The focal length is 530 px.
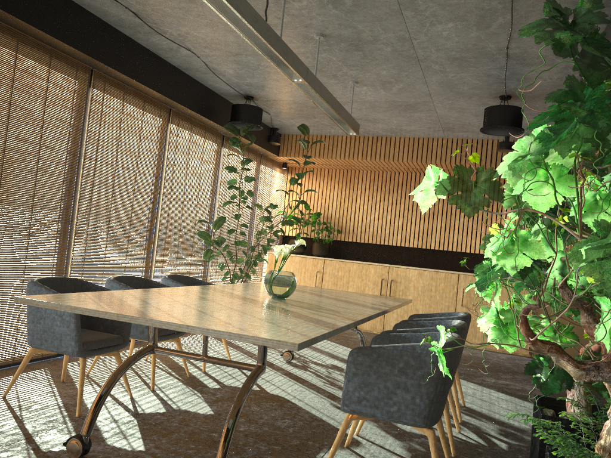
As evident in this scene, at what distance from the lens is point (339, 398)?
199 inches

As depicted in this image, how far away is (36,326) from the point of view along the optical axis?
13.3 feet

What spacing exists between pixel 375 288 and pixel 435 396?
659 cm

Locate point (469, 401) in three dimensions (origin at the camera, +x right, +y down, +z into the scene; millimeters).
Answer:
(1685, 1777, 5444)

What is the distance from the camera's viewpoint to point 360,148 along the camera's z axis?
9.39m

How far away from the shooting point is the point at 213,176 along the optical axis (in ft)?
26.9

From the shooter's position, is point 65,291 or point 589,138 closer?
point 589,138

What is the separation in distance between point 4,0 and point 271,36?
89.1 inches

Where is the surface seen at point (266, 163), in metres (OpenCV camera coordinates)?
(-0.74, -1.25, 10.00)

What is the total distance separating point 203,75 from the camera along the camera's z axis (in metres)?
6.85

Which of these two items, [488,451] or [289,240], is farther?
[289,240]

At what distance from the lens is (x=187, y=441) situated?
3.62m

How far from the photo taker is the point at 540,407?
72.1 inches

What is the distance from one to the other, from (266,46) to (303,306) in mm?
2035

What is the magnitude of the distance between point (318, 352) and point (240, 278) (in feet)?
7.17

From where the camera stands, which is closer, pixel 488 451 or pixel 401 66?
pixel 488 451

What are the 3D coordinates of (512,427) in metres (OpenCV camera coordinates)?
(1.84, 1.76, 4.70)

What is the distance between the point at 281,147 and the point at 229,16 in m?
6.35

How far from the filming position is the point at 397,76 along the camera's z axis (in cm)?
613

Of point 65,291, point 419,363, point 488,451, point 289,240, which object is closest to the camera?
point 419,363

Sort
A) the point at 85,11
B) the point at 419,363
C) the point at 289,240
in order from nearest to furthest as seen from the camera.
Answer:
1. the point at 419,363
2. the point at 85,11
3. the point at 289,240

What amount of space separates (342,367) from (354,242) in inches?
176

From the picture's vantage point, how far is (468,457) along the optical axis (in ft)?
12.7
